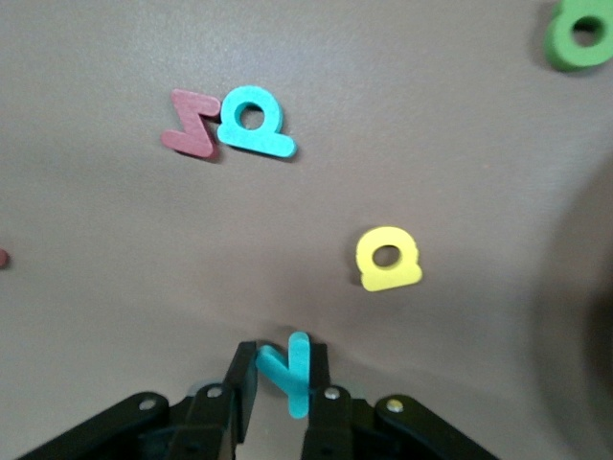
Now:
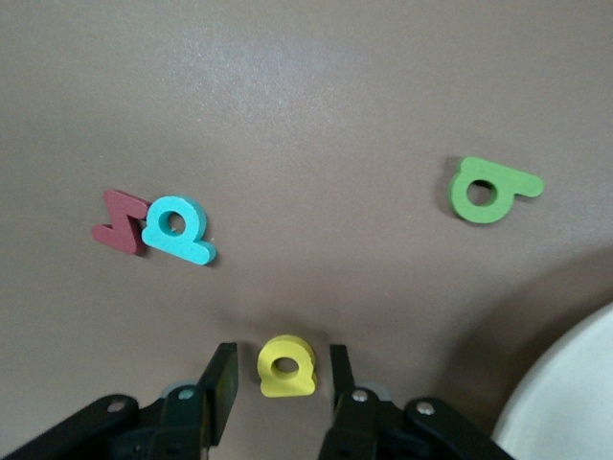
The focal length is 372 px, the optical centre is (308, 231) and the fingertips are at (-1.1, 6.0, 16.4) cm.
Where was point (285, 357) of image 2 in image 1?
[386, 245]
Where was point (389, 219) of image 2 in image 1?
[481, 84]
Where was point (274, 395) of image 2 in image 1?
[377, 289]
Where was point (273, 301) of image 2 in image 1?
[364, 191]
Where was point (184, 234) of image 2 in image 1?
[263, 125]
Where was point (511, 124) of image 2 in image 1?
out of view
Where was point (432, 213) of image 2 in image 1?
[527, 70]
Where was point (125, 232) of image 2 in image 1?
[198, 133]
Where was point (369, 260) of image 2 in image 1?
[462, 132]
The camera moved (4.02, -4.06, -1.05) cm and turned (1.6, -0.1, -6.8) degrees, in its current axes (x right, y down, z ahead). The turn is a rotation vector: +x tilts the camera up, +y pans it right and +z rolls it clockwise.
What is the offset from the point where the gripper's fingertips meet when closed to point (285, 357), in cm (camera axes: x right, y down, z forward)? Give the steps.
In image 1: (386, 245)
Lens distortion: small
Corrected for the turn = (386, 245) rotated by (-1.6, 0.1, 6.8) degrees = (384, 265)
Shift in x = 384 − 285 = 99 px
Pixels from centre = 384 − 308 = 76 px
Depth = (focal length × move right − pixels from centre × move ahead) / shift = (372 × 4.02 − 76 × (-1.05)) / 99 = (1495.44 − (-79.8)) / 99 = 1575.24 / 99 = 15.9 cm
Right of the camera = (x − centre x) × depth / focal length = (285 − 308) × 15.9 / 372 = -1.0 cm
Down from the camera = (y − centre y) × depth / focal length = (357 − 231) × 15.9 / 372 = 5.4 cm
From the fingertips = (right, down, depth) − fingertips = (-1.0, 5.4, 15.9) − (-1.1, 6.0, 16.4) = (0.1, -0.6, -0.5) cm
Would the fingertips close on that exact spot? yes
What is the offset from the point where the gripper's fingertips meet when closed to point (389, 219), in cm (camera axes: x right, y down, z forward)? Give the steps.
In image 1: (481, 84)
Lens distortion: small
Corrected for the turn = (481, 84) rotated by (-1.6, 0.1, 6.8) degrees = (496, 117)
Shift in x = 496 − 389 = 107 px
Pixels from centre = 496 − 308 = 188 px
Depth = (focal length × move right − pixels from centre × move ahead) / shift = (372 × 4.02 − 188 × (-1.05)) / 107 = (1495.44 − (-197.4)) / 107 = 1692.84 / 107 = 15.8 cm
Right of the camera = (x − centre x) × depth / focal length = (389 − 308) × 15.8 / 372 = 3.4 cm
Down from the camera = (y − centre y) × depth / focal length = (219 − 231) × 15.8 / 372 = -0.5 cm
From the fingertips = (right, down, depth) − fingertips = (3.4, -0.5, 15.8) − (-1.1, 6.0, 16.4) = (4.5, -6.5, -0.6) cm
Would the fingertips close on that exact spot? no
